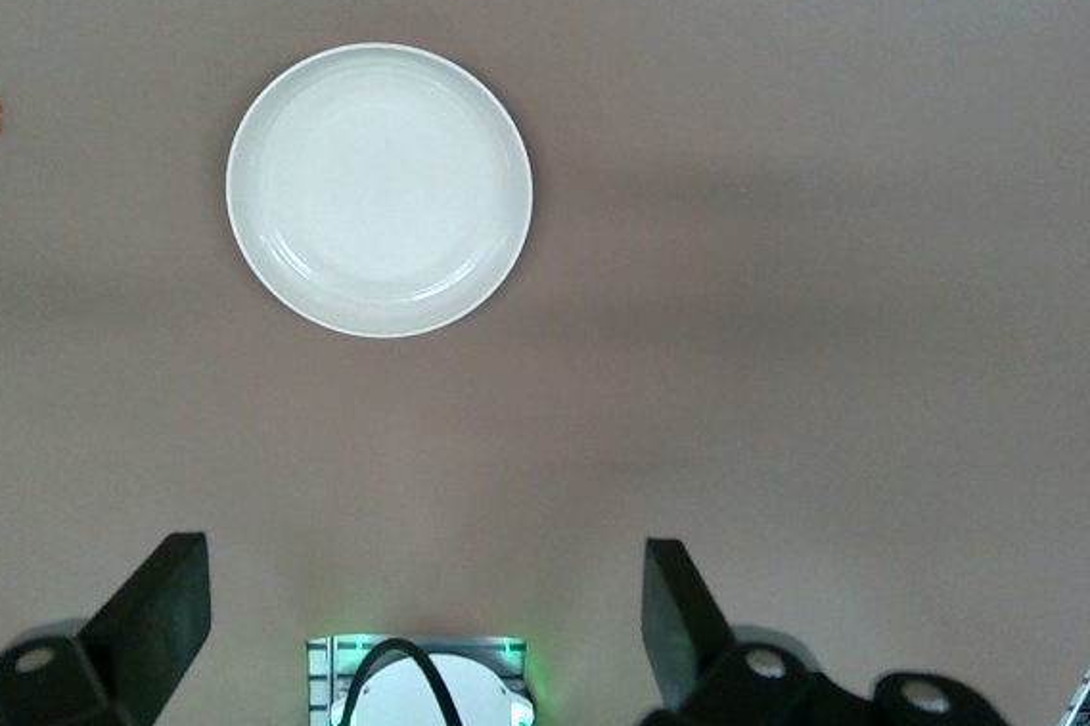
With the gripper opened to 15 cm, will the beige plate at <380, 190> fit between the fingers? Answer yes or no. No.
